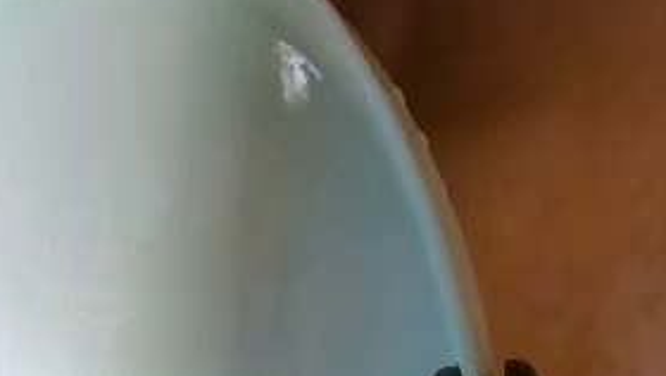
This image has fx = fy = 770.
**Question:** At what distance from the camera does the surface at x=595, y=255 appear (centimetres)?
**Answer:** 20.6 cm

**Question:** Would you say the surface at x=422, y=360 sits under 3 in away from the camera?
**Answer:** no

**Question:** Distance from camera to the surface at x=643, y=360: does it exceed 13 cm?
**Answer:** yes

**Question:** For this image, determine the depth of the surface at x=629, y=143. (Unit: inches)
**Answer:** 7.9 in

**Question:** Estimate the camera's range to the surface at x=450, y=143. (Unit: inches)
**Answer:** 8.8 in

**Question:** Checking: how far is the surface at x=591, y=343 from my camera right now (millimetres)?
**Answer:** 207 mm

